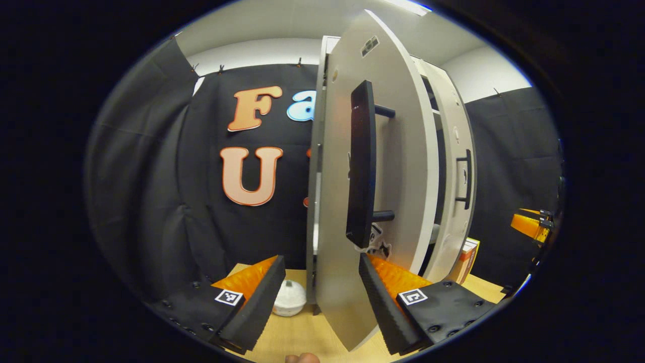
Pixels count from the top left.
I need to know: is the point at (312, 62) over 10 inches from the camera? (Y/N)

Y

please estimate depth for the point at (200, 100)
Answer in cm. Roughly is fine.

59 centimeters from the camera.

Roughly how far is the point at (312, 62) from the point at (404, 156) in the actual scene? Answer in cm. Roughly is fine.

They're about 108 centimeters apart.

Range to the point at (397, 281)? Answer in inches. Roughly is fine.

Close to 3 inches.

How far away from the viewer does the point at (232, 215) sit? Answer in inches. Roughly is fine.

Roughly 28 inches from the viewpoint.

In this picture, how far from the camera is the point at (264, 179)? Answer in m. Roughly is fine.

Close to 0.72 meters.

